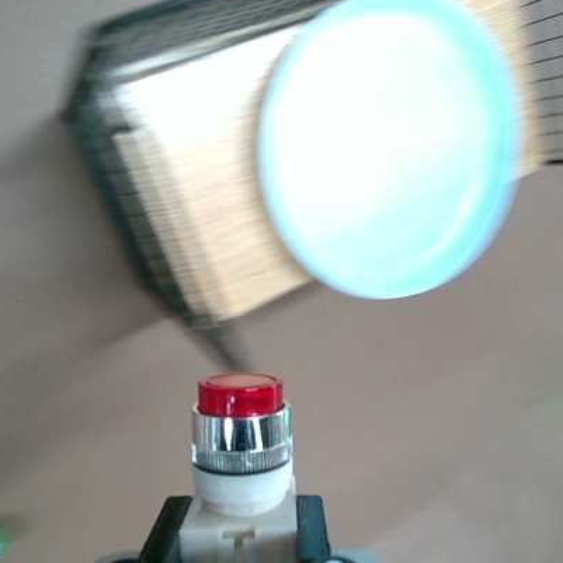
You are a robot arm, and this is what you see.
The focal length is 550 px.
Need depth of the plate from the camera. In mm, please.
347 mm
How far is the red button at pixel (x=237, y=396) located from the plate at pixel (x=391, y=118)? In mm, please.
268 mm
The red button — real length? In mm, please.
22 mm
